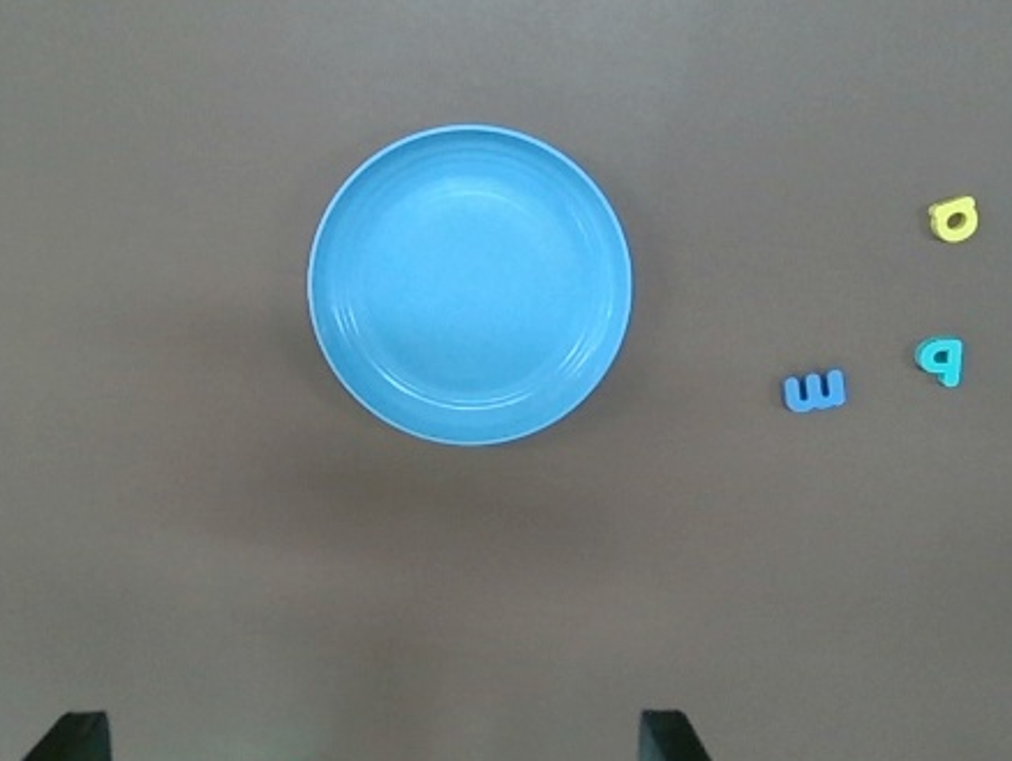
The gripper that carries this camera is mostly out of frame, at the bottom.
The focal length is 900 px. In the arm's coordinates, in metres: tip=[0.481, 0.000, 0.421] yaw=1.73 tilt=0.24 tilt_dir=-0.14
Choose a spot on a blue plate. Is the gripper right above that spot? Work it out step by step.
Blue plate: pixel (470, 271)
Spot straight below the gripper: (464, 279)
Error right in the picture ≈ 0.004 m
Error up in the picture ≈ 0.005 m
Picture right, in the arm's axes = (cos(yaw), sin(yaw)) = (cos(1.73), sin(1.73)) = (-0.159, 0.987)
Picture up, in the arm's axes = (-sin(yaw), cos(yaw)) = (-0.987, -0.159)
Move = error right × picture right + error up × picture up = 0.004 × (-0.159, 0.987) + 0.005 × (-0.987, -0.159) = (-0.006, 0.003) m
New position = tip + move = (0.481, 0.000) + (-0.006, 0.003) = (0.475, 0.003) m
Distance to move = √((-0.006)² + 0.003²) = 0.007 m
Lined up (within 0.02 m)? 0.007 < 0.02, so yes
